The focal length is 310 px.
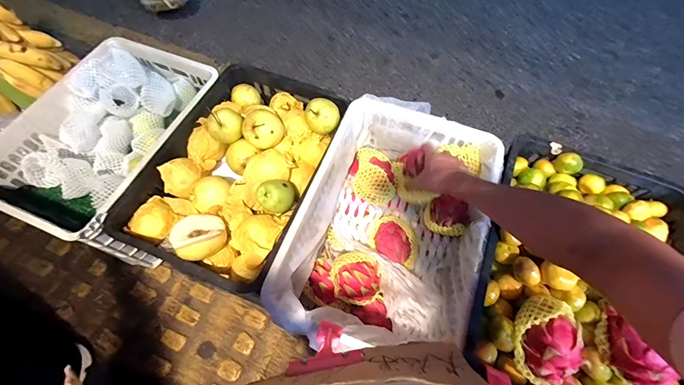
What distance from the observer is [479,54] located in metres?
1.424

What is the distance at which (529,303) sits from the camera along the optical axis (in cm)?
51.7

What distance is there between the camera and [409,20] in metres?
1.509

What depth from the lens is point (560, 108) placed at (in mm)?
1269

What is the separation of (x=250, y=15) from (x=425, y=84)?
93.2 centimetres

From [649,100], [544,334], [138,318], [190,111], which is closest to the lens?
[544,334]

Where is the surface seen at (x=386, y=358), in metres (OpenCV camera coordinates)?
(0.051, 0.187, 0.347)

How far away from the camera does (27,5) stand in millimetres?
1453

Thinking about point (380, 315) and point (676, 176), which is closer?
point (380, 315)

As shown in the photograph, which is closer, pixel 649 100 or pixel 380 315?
pixel 380 315

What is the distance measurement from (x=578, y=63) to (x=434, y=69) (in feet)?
2.211

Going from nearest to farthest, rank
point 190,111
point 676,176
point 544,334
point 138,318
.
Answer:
point 544,334
point 190,111
point 138,318
point 676,176

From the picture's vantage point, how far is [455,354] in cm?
34.7

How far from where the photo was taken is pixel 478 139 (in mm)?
683

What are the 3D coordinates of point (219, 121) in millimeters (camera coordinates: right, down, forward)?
(-263, -152, 663)

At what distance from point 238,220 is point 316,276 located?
0.232 m

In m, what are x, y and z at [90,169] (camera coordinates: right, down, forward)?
(-0.610, -0.056, 0.749)

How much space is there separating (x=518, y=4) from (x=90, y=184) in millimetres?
1990

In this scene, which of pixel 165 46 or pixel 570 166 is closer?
pixel 570 166

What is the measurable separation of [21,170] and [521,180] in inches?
44.97

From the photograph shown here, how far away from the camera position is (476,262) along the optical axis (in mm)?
544

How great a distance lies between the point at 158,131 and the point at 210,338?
54.6cm

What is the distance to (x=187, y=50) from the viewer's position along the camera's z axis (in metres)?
1.410
